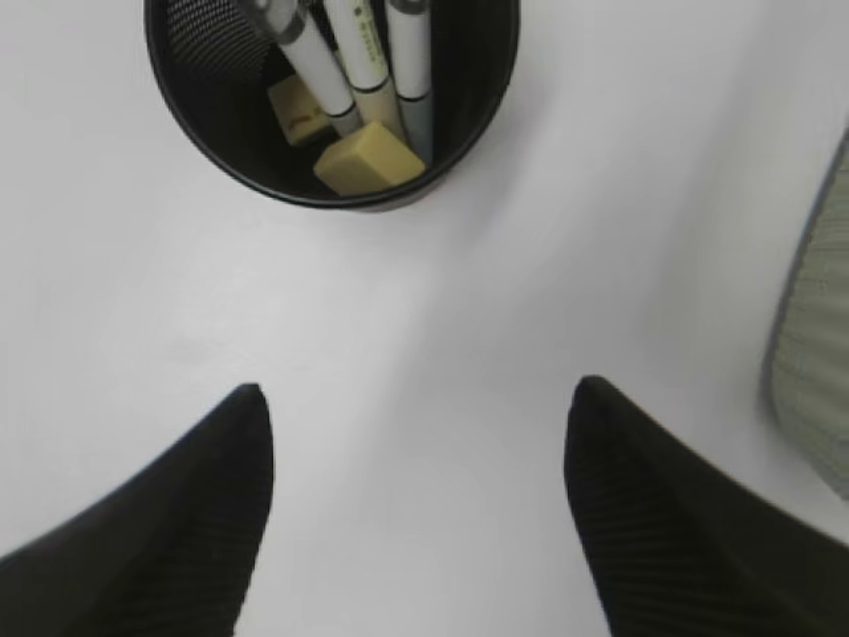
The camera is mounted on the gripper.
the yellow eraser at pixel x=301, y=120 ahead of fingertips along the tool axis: 13.6 cm
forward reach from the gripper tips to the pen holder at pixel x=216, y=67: 9.8 cm
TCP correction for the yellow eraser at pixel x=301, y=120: left: 3.9 cm and up: 3.4 cm
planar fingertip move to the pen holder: left: 5.6 cm and up: 5.5 cm
